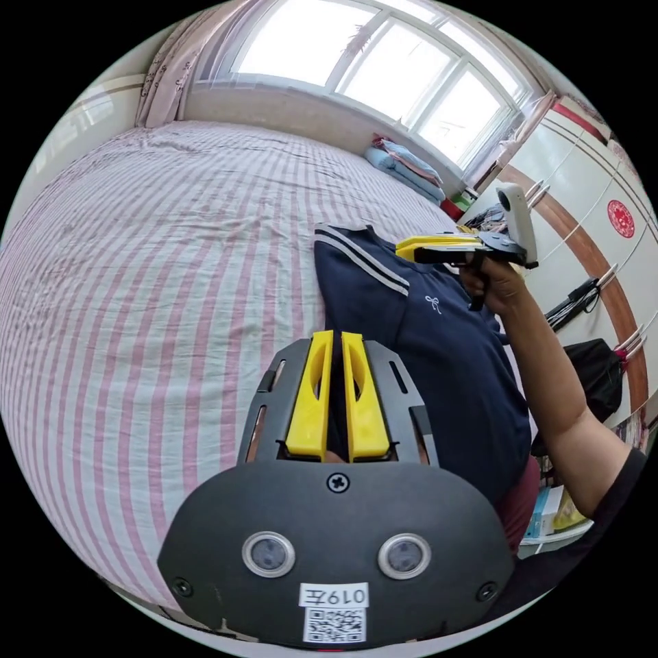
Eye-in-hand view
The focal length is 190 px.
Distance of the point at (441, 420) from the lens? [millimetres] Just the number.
313
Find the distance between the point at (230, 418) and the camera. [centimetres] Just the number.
20.5
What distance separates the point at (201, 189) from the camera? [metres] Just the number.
0.390
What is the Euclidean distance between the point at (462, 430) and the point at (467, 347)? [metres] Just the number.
0.234
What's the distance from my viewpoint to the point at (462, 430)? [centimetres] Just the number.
31.8
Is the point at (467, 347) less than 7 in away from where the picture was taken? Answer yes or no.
no
